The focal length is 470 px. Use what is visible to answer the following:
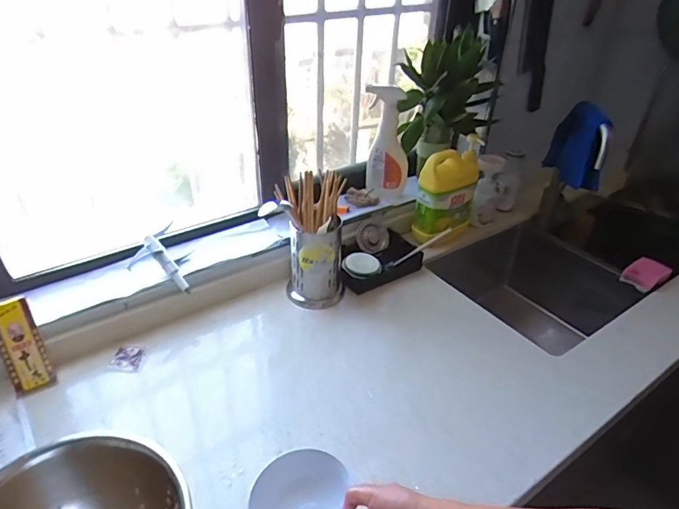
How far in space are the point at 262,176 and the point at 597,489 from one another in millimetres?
1131

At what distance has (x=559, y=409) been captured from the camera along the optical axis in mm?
786

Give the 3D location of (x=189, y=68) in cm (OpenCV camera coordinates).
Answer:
(-31.0, -38.5, 97.3)

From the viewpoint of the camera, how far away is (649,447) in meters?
1.207

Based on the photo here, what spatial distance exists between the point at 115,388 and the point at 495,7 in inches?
51.89

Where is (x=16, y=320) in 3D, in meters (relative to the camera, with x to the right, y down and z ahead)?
(-0.505, 0.103, 0.726)

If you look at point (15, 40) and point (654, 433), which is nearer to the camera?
point (15, 40)

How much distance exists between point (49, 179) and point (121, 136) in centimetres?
18.7

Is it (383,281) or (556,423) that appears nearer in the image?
(556,423)

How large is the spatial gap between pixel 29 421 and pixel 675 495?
4.646ft

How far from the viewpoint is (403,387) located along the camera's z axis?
0.821m

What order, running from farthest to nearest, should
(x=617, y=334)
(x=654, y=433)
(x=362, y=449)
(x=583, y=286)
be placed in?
(x=583, y=286) > (x=654, y=433) > (x=617, y=334) > (x=362, y=449)

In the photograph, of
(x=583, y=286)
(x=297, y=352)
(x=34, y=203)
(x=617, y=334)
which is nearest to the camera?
(x=297, y=352)

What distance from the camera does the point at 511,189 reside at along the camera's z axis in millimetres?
1288

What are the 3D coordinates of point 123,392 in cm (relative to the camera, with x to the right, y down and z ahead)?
(-59.0, 37.6, 127.9)

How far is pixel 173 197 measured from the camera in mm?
1154

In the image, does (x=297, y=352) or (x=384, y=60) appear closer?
(x=297, y=352)

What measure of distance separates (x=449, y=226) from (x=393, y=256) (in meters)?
0.164

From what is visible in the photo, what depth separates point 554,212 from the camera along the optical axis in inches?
54.44

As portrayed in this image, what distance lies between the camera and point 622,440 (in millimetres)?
1226

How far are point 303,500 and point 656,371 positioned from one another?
69.5cm

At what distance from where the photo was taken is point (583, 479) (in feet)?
4.060

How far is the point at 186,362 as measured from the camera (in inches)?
52.32
